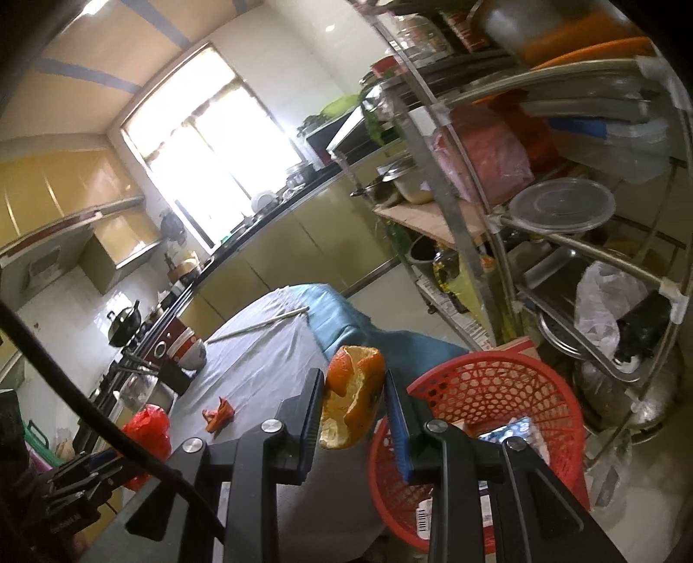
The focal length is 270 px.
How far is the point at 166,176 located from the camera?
1738 mm

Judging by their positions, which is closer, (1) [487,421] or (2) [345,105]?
(1) [487,421]

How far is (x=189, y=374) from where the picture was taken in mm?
725

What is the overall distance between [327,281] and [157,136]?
2079 millimetres

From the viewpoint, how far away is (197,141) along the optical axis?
65.67 inches

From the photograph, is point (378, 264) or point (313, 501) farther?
point (378, 264)

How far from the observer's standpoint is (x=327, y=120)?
1.508 metres

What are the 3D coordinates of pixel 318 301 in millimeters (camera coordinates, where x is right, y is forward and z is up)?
(-67, 563, 9)

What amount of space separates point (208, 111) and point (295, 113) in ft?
2.551

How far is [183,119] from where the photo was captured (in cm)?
153.7

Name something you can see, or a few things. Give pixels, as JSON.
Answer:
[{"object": "single red mesh plastic basket", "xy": [490, 390]}]

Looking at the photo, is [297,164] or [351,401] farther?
[297,164]

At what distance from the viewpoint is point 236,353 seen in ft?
2.065

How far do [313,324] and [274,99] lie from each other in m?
2.109

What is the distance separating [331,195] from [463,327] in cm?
113.9

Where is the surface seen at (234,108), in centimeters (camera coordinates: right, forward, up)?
(-96.9, 160.7, 164.3)

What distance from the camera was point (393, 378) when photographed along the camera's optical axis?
4.29 inches

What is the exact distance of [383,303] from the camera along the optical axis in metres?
1.567
